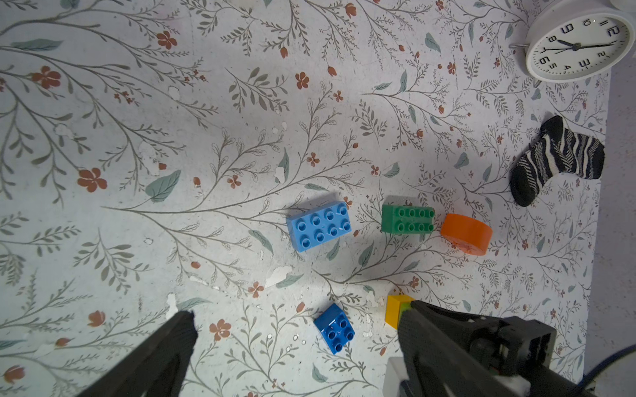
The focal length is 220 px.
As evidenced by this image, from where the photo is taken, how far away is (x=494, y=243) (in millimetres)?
348

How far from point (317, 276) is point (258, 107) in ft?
0.588

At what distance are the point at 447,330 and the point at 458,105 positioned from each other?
0.281m

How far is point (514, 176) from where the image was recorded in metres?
0.357

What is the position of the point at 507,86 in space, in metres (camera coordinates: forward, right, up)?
(0.354, 0.327, 0.165)

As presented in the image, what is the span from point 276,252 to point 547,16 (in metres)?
0.499

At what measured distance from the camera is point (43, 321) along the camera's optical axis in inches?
6.71

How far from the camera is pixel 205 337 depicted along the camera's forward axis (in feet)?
0.687

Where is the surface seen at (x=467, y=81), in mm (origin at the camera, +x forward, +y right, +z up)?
(324, 241, 158)

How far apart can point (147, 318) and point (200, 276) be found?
5.2 cm

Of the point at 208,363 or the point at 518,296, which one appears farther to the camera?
the point at 518,296

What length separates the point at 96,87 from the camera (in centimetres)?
17.9

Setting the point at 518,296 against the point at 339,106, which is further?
the point at 518,296

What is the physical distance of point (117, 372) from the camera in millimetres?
63

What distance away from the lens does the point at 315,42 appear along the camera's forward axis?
0.243 m

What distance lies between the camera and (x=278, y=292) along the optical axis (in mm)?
233

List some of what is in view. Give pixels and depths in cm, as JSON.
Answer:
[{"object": "desk", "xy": [138, 113], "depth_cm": 18.9}, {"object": "sock", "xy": [557, 161], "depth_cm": 38.3}]

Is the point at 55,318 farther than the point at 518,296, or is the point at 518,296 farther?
the point at 518,296
